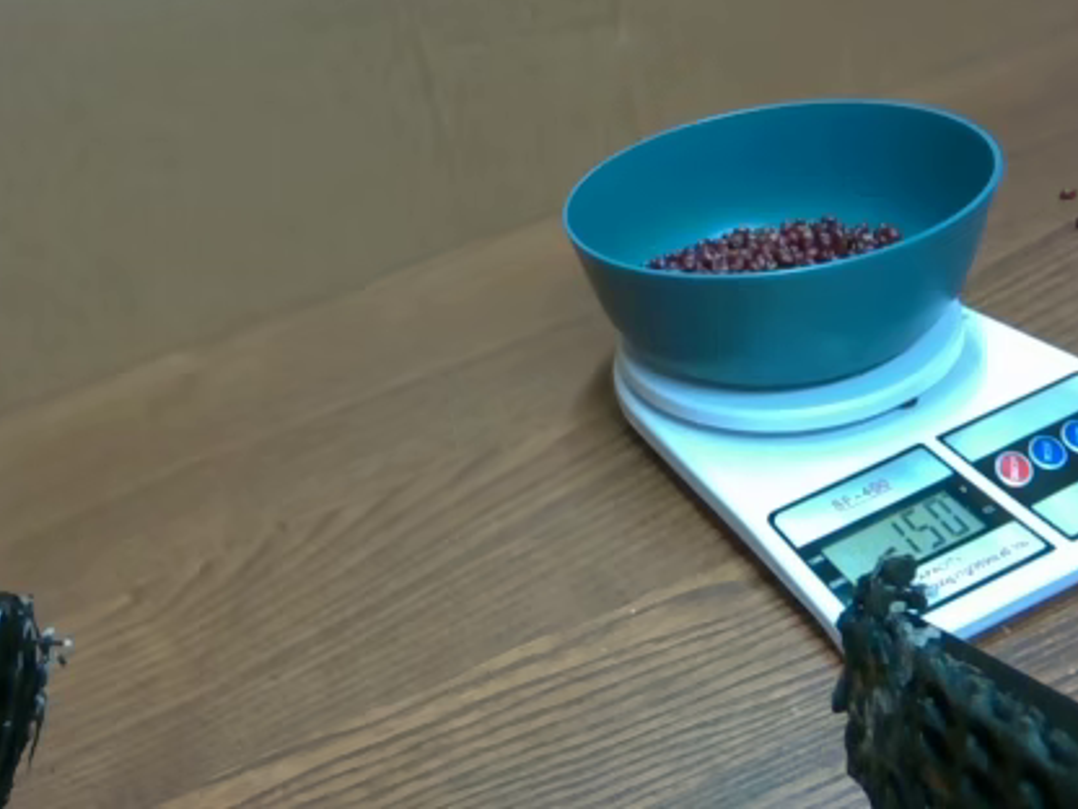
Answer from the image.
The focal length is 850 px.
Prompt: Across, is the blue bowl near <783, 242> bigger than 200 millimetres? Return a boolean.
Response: False

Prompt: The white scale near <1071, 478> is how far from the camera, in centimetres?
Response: About 28.0 centimetres

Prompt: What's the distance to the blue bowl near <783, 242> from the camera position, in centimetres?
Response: About 39.3 centimetres

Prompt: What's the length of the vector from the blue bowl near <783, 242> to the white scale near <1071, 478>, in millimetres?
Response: About 156 millimetres

